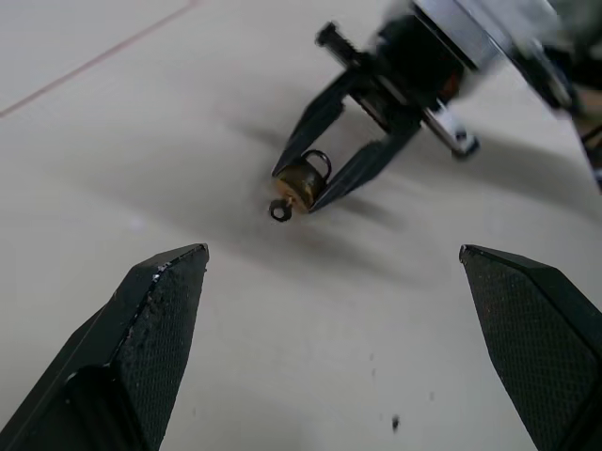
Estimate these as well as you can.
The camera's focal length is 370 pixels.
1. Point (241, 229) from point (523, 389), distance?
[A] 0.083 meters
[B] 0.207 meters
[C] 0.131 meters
[C]
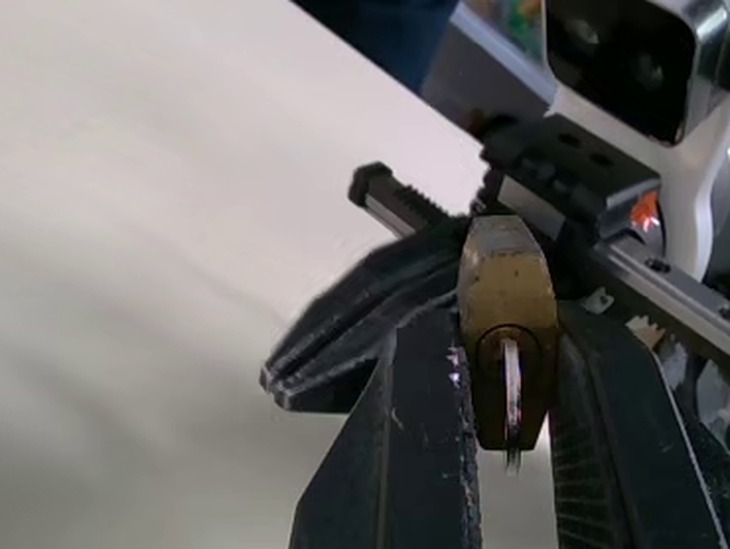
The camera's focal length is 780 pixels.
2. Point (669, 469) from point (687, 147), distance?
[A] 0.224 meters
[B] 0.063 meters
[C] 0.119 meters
[C]
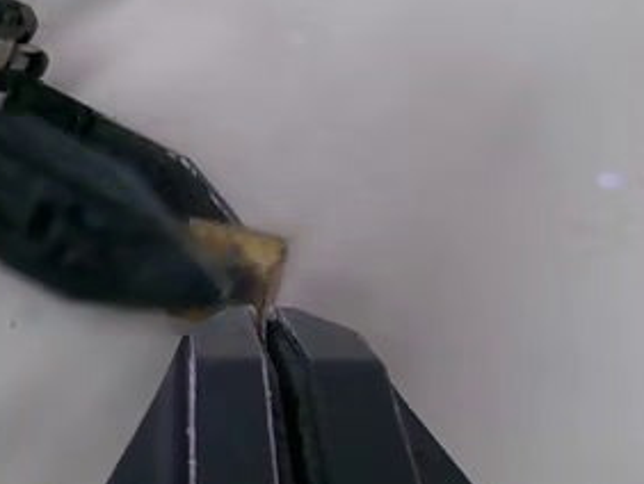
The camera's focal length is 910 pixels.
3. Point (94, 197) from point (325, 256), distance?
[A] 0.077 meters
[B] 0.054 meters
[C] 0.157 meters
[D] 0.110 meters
[B]
